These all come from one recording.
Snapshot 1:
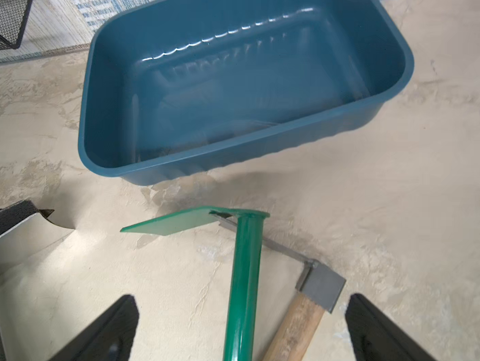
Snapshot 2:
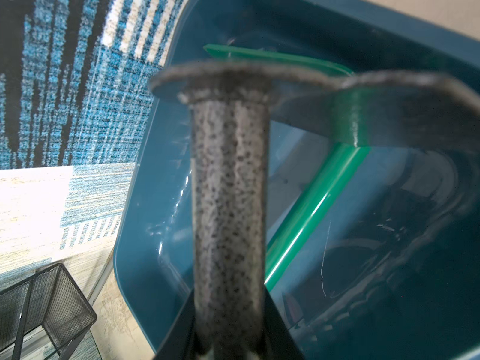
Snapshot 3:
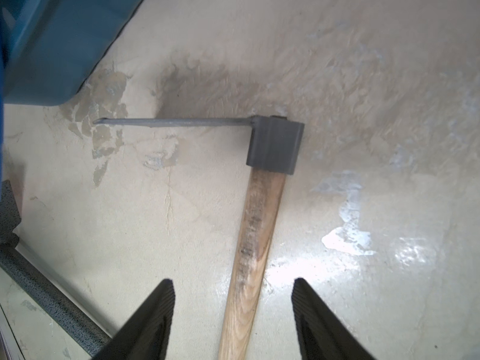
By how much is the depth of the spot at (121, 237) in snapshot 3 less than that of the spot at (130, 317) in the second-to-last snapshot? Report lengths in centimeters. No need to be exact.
21 cm

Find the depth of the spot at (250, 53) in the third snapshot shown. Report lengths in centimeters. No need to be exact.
15 cm

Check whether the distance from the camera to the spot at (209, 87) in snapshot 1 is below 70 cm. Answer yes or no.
Yes

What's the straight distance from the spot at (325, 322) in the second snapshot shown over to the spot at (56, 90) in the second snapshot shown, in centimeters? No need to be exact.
31 cm

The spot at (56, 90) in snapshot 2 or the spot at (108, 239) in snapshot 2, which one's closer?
The spot at (56, 90) in snapshot 2

